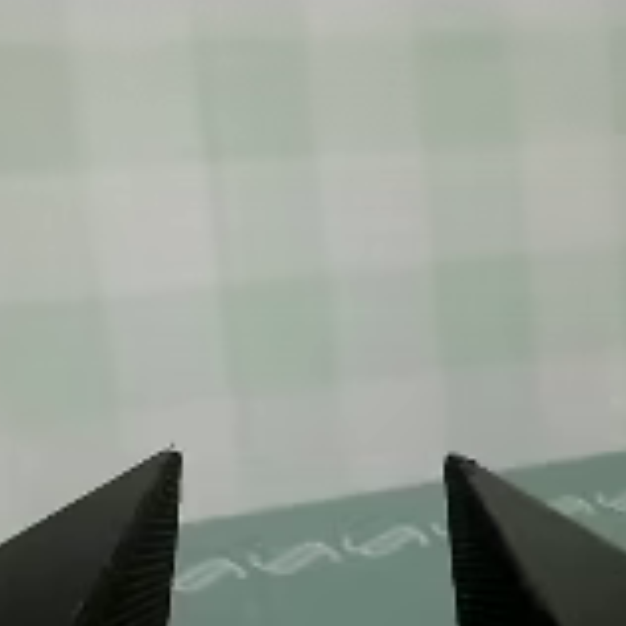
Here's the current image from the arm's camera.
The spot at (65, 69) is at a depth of 31.0 centimetres.
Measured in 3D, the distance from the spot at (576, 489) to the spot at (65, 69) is 24.4 centimetres.
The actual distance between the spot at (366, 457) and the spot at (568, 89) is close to 15.8 centimetres.
